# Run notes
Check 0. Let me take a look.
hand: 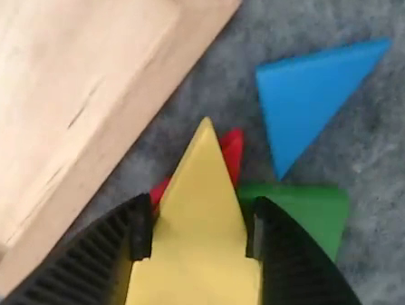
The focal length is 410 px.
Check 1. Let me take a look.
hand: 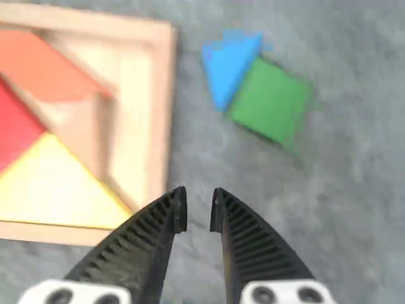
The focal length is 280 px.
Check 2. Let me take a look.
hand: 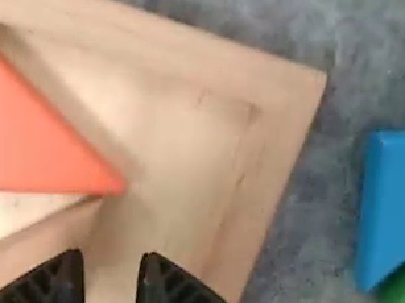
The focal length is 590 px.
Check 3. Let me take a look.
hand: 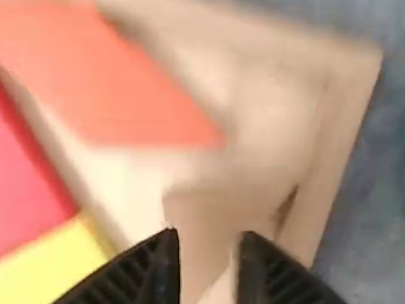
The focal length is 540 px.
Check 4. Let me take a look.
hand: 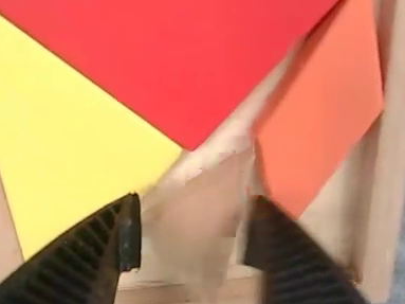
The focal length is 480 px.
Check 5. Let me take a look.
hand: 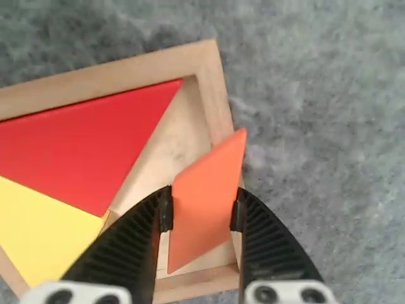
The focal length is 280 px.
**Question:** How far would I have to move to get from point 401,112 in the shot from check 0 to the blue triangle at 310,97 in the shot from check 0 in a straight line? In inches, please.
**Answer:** Approx. 1.3in

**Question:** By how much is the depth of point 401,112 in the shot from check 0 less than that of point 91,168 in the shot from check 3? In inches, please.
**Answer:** 0.9in

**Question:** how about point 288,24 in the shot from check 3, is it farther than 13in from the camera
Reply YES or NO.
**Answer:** NO

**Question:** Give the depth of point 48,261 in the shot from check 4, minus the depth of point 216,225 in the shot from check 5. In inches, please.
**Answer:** -1.2in

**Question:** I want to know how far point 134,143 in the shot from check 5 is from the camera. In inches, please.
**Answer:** Approx. 4.5in

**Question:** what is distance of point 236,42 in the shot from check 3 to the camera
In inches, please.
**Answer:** Approx. 5.5in

